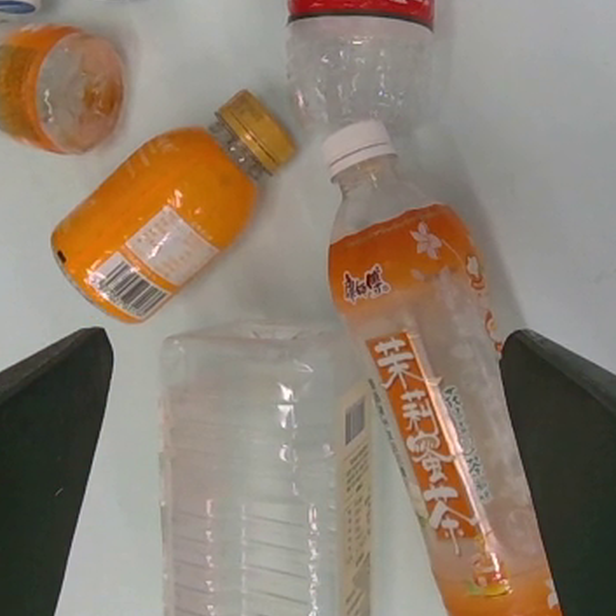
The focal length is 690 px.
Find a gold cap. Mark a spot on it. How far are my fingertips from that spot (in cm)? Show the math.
Where the fingertips would meet: at (304, 342), depth ≈ 14.9 cm
Gold cap: at (250, 119), depth ≈ 30.8 cm
Ahead = object depth - fingertip depth = 30.8 - 14.9 = 15.9 cm
Right of the fingertips ≈ -2.6 cm
Down from the fingertips ≈ -8.2 cm
Straight-line distance = √(ahead² + right² + down²) = √(15.9² + (-2.6)² + (-8.2)²) = 18.1 cm
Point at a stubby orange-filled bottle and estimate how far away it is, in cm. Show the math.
Location: (180, 199)
Edge pixels: (80, 291), (272, 116)
Span in the image = √((272 - 80)² + (291 - 116)²) = 260 px
True span ≈ 11.6 cm
Distance from the camera = focal length · true span / span in the image = 690 · 11.6 / 260 = 30.8 cm
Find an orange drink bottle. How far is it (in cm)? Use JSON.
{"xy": [409, 287], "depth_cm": 25.8}
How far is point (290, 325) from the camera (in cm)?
34.2
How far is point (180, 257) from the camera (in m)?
0.309
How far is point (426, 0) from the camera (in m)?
0.276
